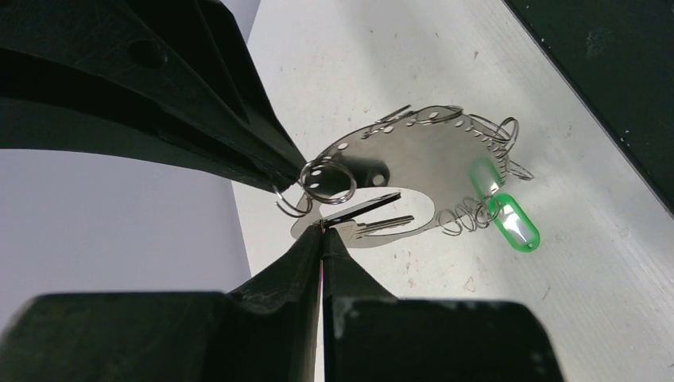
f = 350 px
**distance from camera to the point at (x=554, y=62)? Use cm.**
Approximately 23.4 centimetres

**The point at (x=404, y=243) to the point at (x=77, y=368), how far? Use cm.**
Approximately 34.9 centimetres

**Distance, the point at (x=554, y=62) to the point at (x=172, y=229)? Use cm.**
Approximately 79.2 centimetres

